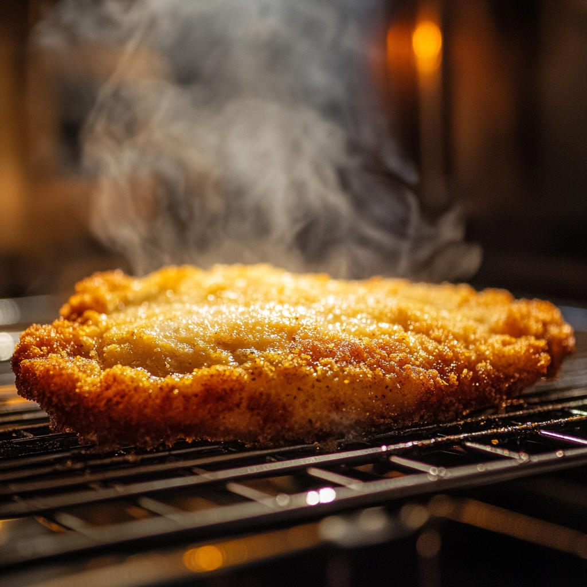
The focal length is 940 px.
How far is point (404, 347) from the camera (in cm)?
29.1
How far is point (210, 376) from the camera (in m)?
0.272
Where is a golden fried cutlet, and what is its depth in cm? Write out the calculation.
Location: (279, 355)
Opposite edges: (12, 363), (571, 347)
Size in the image = √((571 - 12)² + (363 - 347)²) = 559 px
True size ≈ 17.0 cm
Distance from the camera = focal length × true size / size in the image = 940 × 17.0 / 559 = 28.6 cm
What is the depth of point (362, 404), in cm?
27.6
